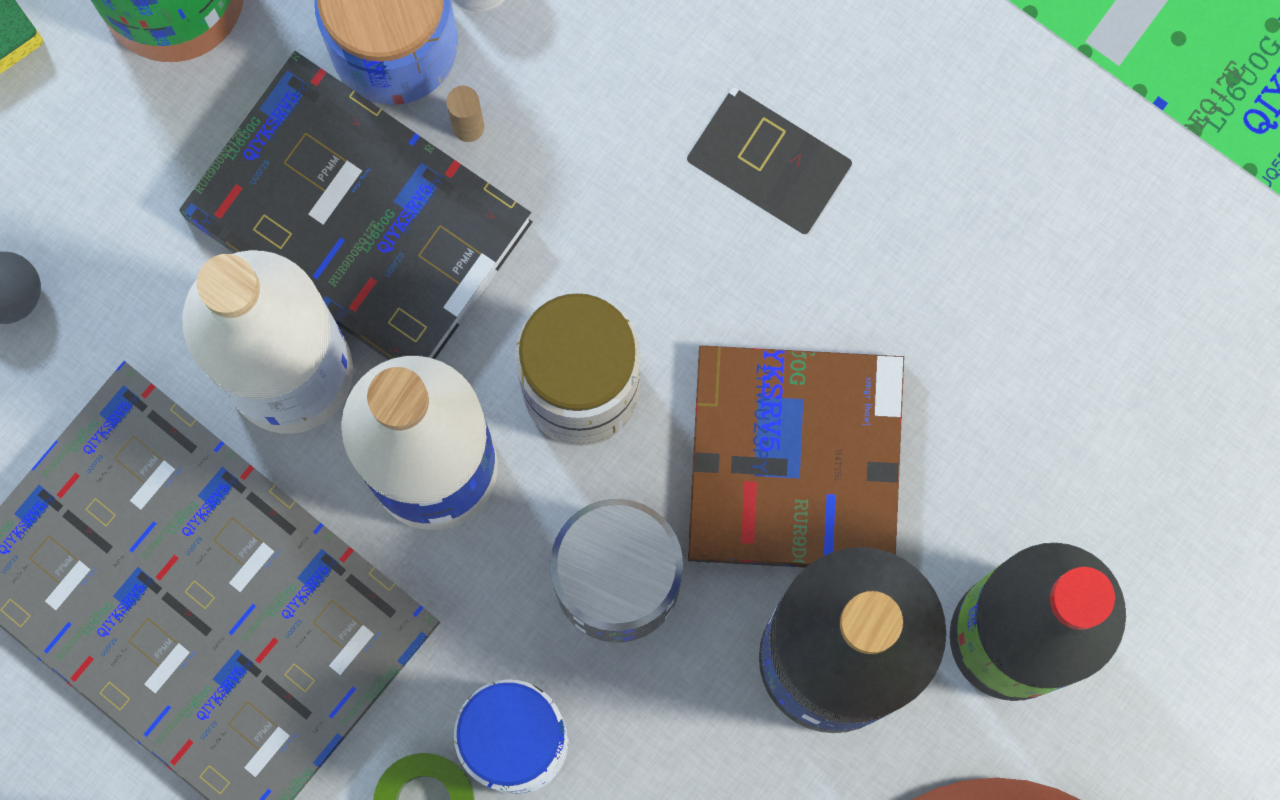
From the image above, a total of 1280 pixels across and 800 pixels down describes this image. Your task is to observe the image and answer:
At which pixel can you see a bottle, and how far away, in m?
[1038, 622], 1.673 m

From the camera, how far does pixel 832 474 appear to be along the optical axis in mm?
1900

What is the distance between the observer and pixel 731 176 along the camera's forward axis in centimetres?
194.4

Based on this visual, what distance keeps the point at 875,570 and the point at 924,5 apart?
17.69 inches

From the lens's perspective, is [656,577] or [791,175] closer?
[656,577]

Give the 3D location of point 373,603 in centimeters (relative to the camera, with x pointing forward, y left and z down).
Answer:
(189.1, 15.5, 11.9)

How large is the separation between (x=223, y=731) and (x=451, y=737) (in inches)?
5.22

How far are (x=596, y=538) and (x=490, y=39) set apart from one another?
0.338m

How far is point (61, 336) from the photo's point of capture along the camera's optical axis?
1.930 m

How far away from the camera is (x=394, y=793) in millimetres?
1875

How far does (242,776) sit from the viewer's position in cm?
187.7

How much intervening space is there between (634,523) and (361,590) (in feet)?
0.612

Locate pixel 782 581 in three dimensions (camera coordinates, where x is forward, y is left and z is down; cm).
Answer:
(191.1, -8.4, 10.7)

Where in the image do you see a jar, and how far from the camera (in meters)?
[579,369], 1.774 meters

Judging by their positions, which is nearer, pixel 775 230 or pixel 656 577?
pixel 656 577

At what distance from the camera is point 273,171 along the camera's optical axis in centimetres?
191.4

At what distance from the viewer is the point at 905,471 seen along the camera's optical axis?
192.0 centimetres

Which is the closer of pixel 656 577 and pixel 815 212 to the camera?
pixel 656 577

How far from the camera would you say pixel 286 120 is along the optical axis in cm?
191.8
